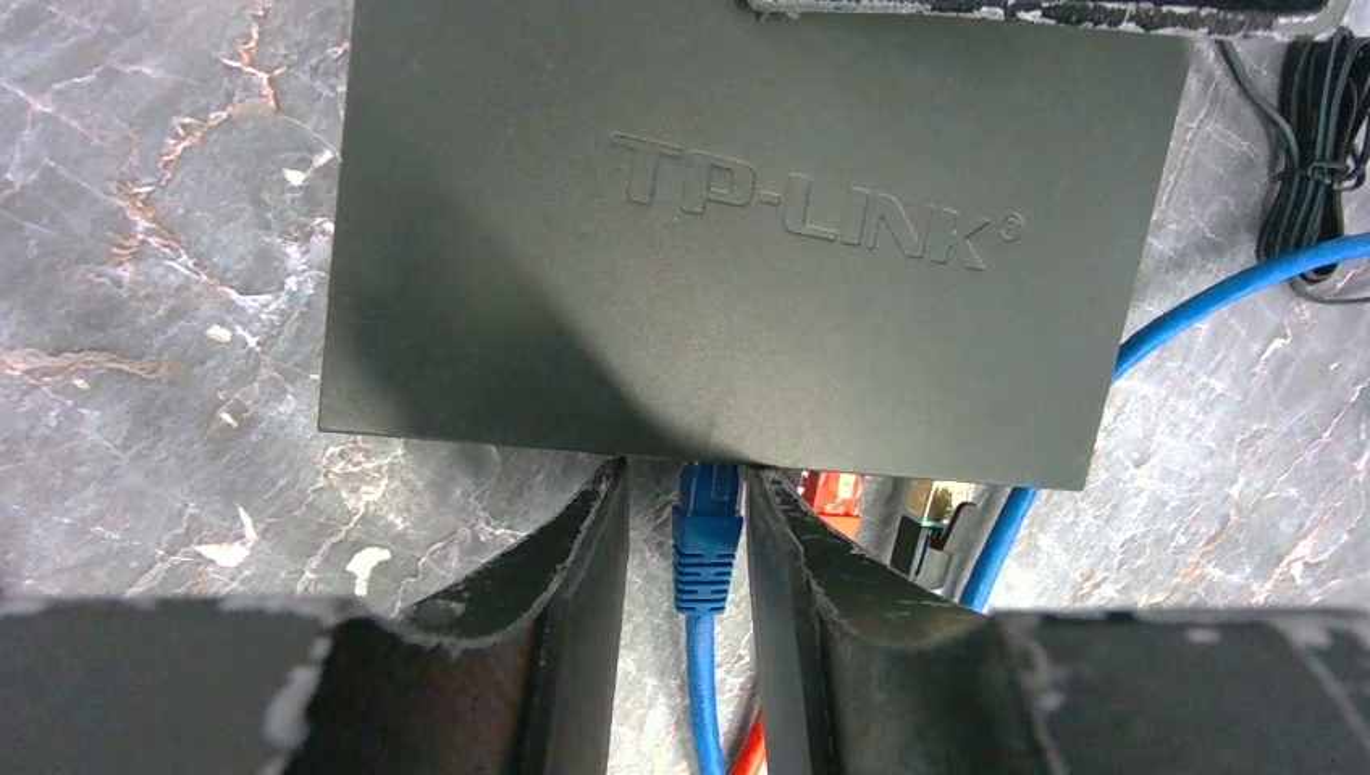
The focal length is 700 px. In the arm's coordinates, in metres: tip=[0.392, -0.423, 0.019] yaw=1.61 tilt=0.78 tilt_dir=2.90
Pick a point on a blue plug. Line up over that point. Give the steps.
Blue plug: at (706, 541)
Going straight down, the gripper lands at: (687, 476)
Error right in the picture ≈ 0.002 m
Error up in the picture ≈ -0.010 m
Picture right, in the arm's axes = (cos(yaw), sin(yaw)) = (cos(1.61), sin(1.61)) = (-0.039, 0.999)
Picture up, in the arm's axes = (-sin(yaw), cos(yaw)) = (-0.999, -0.039)
Move = error right · picture right + error up · picture up = 0.002 · (-0.039, 0.999) + (-0.010) · (-0.999, -0.039) = (0.010, 0.002) m
Target = tip + move = (0.392, -0.423) + (0.010, 0.002) = (0.402, -0.421) m
Distance to move = √(0.010² + 0.002²) = 0.010 m
Lined up before moving (within 0.02 m)? 0.010 < 0.02, so yes
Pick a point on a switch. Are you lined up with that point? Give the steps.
Switch: at (743, 242)
Going straight down, the gripper lands at: (687, 476)
Error right in the picture ≈ 0.004 m
Error up in the picture ≈ 0.048 m
Picture right, in the arm's axes = (cos(yaw), sin(yaw)) = (cos(1.61), sin(1.61)) = (-0.039, 0.999)
Picture up, in the arm's axes = (-sin(yaw), cos(yaw)) = (-0.999, -0.039)
Move = error right · picture right + error up · picture up = 0.004 · (-0.039, 0.999) + 0.048 · (-0.999, -0.039) = (-0.048, 0.002) m
Target = tip + move = (0.392, -0.423) + (-0.048, 0.002) = (0.344, -0.421) m
Distance to move = √((-0.048)² + 0.002²) = 0.048 m
Lined up (within 0.02 m)? 0.048 ≥ 0.02, so no
